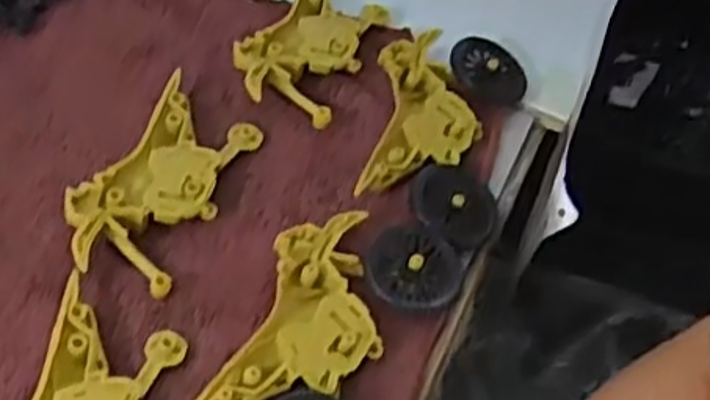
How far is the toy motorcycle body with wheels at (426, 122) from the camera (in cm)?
41.3
